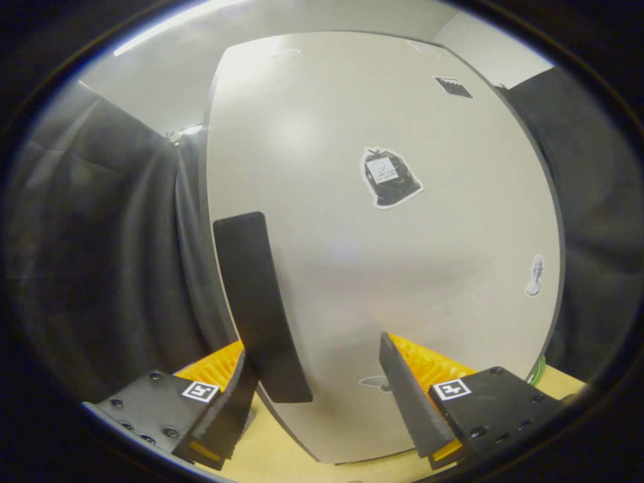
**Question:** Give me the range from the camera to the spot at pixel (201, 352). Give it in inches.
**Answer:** ~25.2 inches

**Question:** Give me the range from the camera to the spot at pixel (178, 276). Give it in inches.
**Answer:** ~27.1 inches

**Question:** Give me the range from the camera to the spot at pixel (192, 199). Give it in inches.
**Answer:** ~27.7 inches

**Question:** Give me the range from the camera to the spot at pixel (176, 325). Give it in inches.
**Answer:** ~23.0 inches

